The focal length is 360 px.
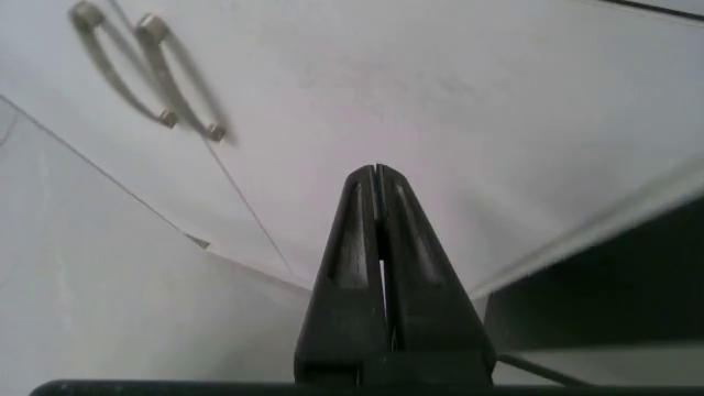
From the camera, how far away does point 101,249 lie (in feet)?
3.037

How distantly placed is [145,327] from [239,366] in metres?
0.260

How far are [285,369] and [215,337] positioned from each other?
18.6cm

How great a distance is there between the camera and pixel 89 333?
0.880m

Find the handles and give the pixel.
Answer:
(154,66)

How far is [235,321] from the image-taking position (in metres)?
0.867

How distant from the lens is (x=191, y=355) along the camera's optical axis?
0.849 metres

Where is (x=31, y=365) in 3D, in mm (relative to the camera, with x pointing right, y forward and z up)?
(-763, 864, -408)

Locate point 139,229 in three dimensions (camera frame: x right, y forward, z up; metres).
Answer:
(-0.547, 0.937, -0.086)

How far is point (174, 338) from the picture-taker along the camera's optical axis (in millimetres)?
869

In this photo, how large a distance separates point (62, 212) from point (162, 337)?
0.444 meters

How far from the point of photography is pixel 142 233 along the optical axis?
934 millimetres

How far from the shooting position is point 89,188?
984 mm

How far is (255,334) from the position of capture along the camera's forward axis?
2.791 feet

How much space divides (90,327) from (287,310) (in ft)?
1.608
